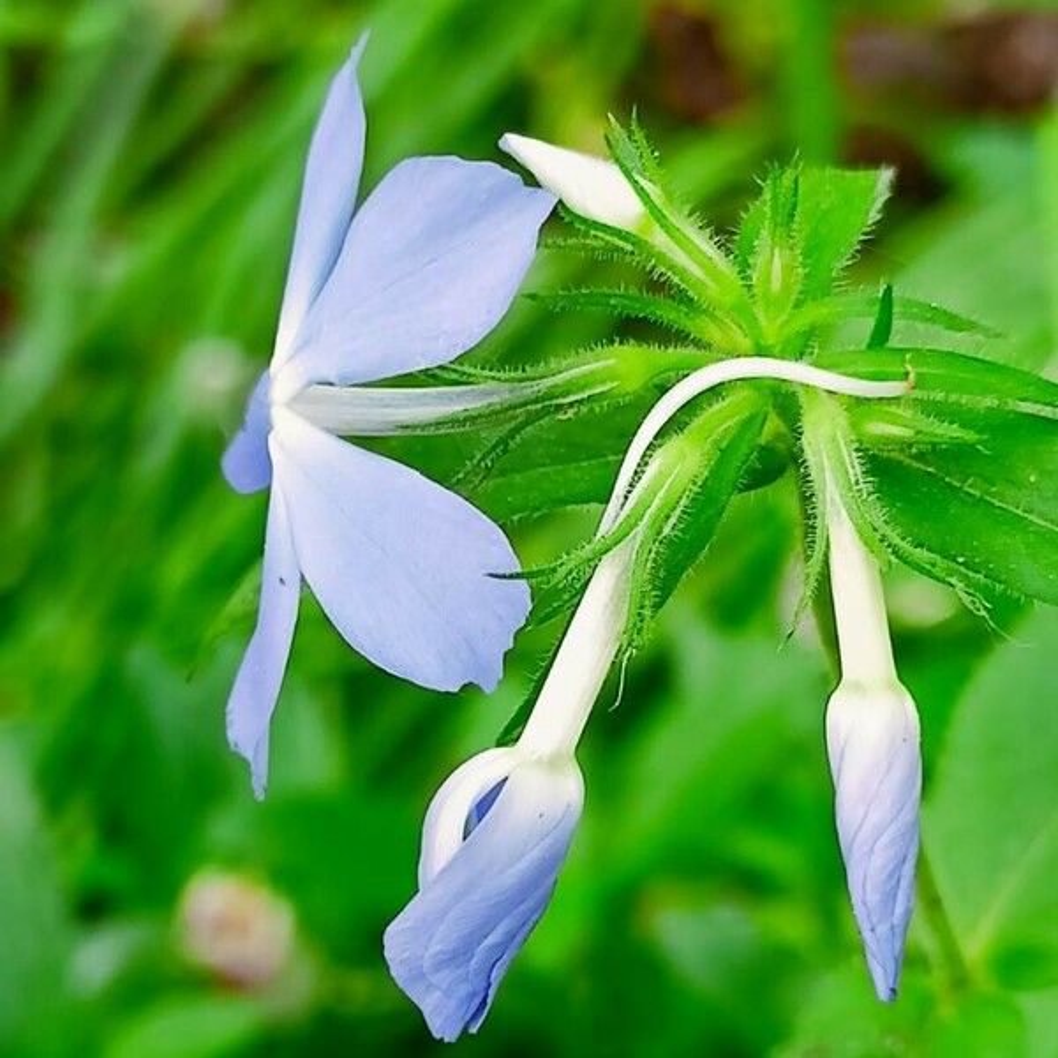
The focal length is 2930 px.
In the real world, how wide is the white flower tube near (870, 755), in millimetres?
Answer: Approximately 3 millimetres.
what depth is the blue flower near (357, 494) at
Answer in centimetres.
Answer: 11 centimetres, roughly.
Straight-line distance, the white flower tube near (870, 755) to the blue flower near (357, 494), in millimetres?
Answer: I get 21 millimetres.
